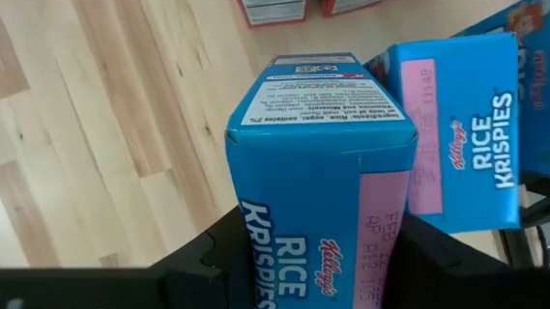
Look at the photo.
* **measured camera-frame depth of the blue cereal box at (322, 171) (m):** 0.065
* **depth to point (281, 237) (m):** 0.073
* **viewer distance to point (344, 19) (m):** 0.224
